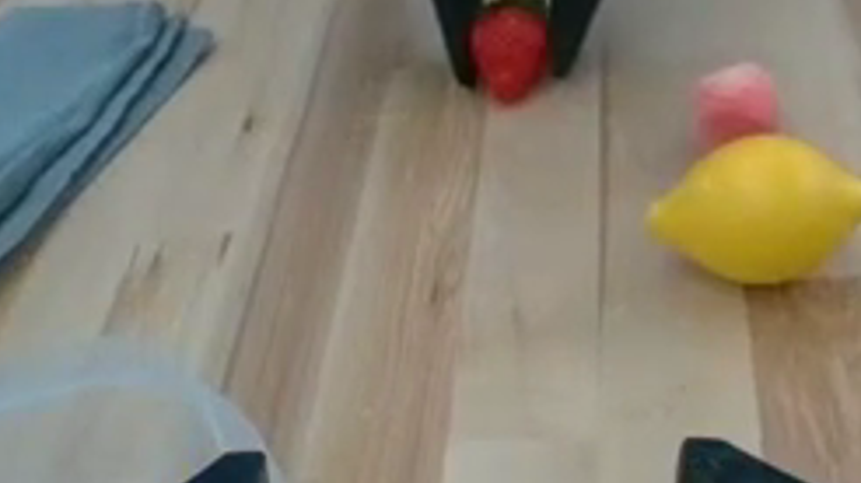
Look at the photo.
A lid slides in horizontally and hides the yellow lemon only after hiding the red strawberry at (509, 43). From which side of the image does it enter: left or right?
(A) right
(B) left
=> (B) left
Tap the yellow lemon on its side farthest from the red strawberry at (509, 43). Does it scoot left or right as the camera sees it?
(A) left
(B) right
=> (A) left
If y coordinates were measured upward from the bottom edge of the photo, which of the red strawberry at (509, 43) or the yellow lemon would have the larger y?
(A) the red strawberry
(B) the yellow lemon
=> (A) the red strawberry
